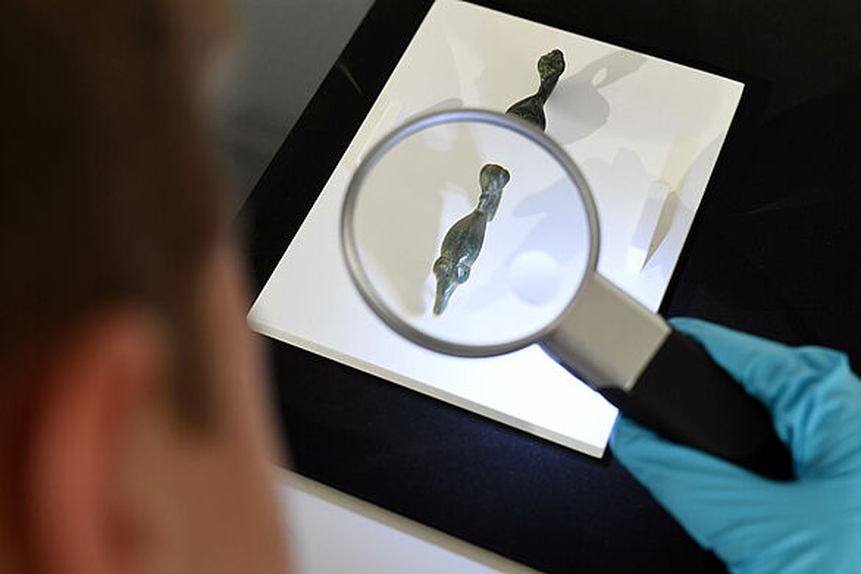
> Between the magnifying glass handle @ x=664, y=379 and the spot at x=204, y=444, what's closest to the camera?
The spot at x=204, y=444.
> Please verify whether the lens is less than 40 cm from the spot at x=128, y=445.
Yes.
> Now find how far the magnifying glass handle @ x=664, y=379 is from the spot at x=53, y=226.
~22.1 cm.
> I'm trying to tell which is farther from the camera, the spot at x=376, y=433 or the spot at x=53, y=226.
The spot at x=376, y=433.
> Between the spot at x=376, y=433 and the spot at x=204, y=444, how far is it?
~31.2 cm.
